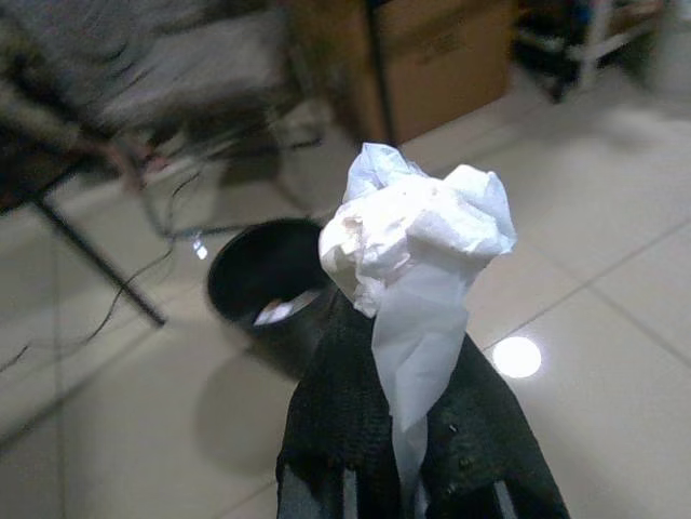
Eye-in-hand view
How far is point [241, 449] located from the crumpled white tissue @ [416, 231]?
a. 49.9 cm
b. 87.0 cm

b

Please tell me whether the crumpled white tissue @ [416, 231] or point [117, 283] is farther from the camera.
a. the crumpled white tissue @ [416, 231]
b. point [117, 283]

b

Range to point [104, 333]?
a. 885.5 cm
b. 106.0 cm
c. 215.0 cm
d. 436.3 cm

b

